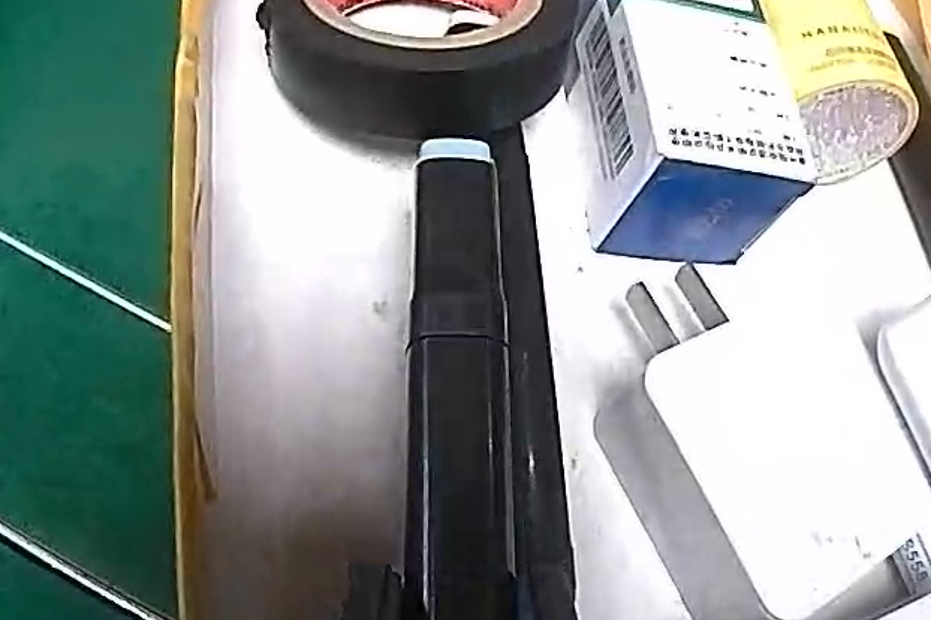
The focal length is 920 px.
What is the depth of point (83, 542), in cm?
13.5
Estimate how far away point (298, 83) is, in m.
0.160
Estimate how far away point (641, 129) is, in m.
0.155
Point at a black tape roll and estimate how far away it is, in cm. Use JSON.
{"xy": [476, 78], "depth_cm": 15.4}
